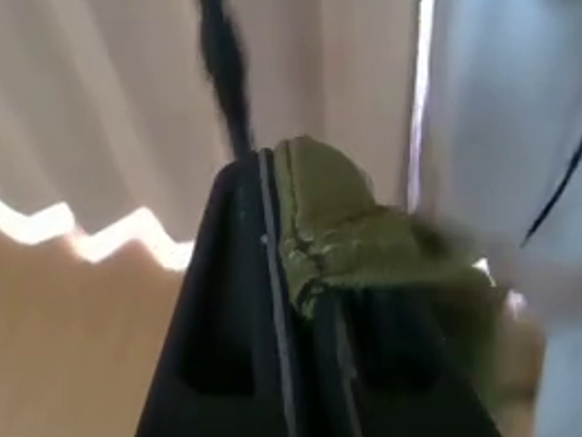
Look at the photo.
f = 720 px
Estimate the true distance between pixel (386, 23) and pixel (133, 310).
Approx. 30.4 inches.
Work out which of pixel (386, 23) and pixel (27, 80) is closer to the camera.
Pixel (386, 23).
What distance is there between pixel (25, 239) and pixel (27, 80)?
Approx. 22.2 inches.
